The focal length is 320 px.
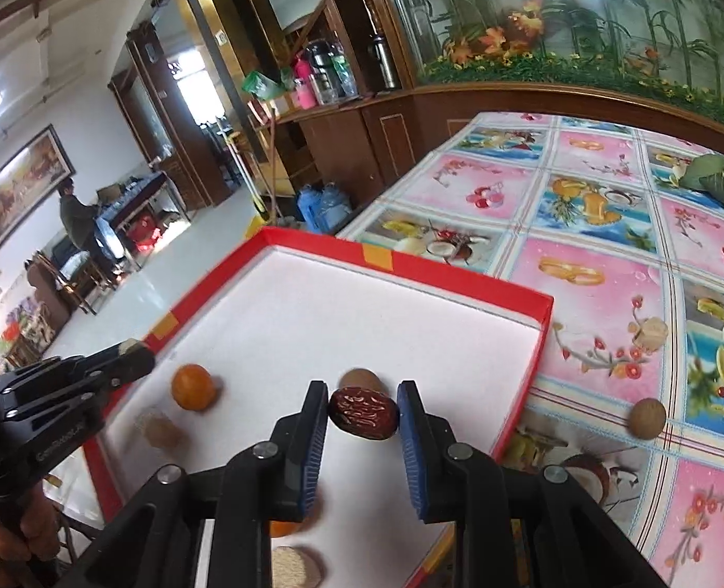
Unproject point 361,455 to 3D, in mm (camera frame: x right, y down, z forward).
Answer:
(0, 82, 149)

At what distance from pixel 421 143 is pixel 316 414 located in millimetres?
1503

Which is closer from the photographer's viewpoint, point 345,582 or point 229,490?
point 229,490

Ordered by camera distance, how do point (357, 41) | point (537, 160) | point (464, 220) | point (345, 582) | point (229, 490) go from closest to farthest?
1. point (229, 490)
2. point (345, 582)
3. point (464, 220)
4. point (537, 160)
5. point (357, 41)

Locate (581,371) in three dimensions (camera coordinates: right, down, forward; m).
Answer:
(0.127, 0.043, 0.149)

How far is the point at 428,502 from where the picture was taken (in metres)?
0.062

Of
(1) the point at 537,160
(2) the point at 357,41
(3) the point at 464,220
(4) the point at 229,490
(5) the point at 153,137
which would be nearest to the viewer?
(4) the point at 229,490

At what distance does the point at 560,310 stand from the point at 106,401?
0.278 metres

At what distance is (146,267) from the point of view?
282.3 cm

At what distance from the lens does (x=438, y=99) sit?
1148 mm

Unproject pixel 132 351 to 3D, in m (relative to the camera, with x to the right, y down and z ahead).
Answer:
(-0.146, 0.035, 0.164)

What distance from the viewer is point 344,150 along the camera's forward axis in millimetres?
1470

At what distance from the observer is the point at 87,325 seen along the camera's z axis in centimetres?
238.8

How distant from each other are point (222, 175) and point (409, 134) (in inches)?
110.81

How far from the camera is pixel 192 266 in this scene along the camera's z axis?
2.354 meters

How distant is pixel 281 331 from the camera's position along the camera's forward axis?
227 millimetres

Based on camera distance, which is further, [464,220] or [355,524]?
[464,220]

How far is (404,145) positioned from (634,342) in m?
1.424

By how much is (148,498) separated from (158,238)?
13.652ft

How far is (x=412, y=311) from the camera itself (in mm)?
211

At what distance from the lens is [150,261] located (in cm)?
290.8

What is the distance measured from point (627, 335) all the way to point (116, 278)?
3.921m

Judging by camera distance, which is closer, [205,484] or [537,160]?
[205,484]
